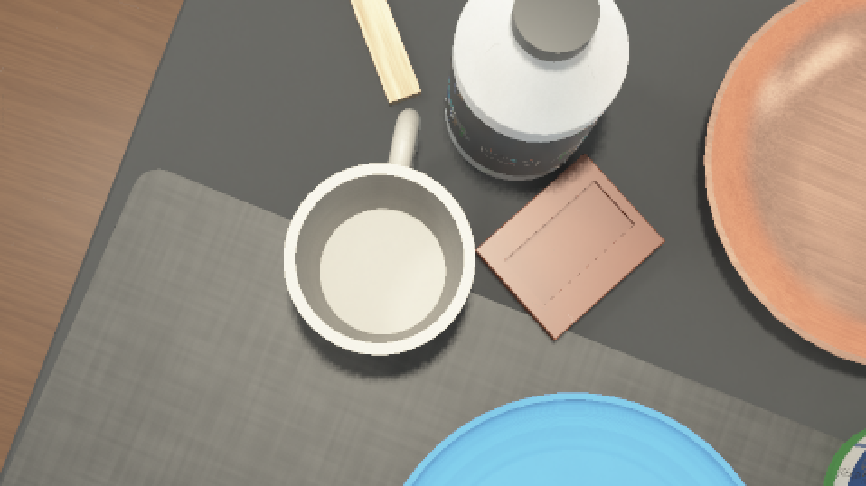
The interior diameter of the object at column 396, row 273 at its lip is 2.7 inches.
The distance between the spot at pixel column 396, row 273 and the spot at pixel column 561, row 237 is 3.0 inches.
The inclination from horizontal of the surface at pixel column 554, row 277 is 1°.
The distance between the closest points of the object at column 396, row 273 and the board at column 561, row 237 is 0.4 inches.
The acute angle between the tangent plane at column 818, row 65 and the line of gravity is 60°.
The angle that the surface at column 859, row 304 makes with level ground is 31°.
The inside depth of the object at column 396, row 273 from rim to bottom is 2.6 inches.
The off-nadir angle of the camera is 6°.
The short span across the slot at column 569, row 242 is 1.1 inches.
